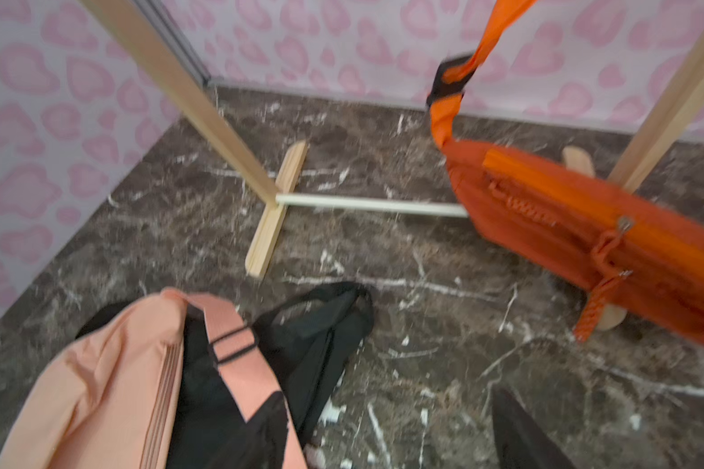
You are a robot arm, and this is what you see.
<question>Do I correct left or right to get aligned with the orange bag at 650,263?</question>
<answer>right</answer>
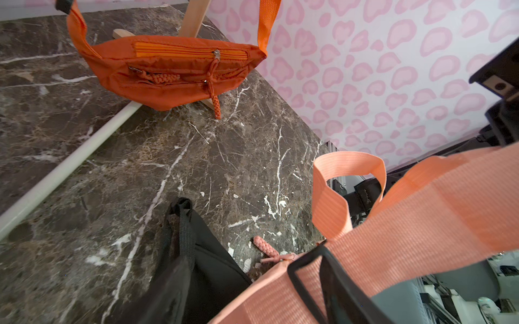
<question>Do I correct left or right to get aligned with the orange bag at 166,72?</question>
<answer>left</answer>
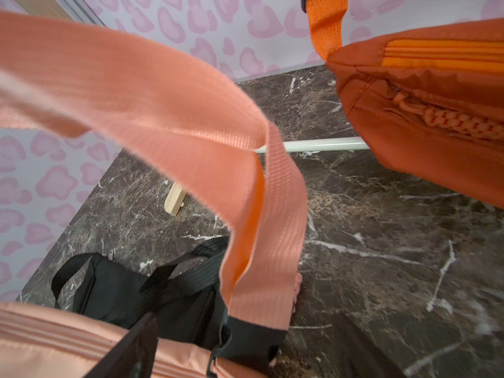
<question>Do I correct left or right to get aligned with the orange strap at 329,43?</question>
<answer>right</answer>
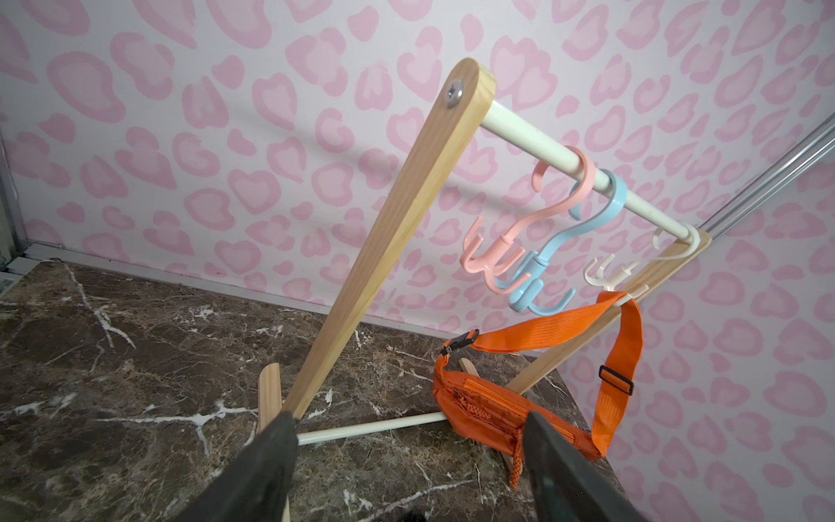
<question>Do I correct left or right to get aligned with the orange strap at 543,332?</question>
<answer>right</answer>
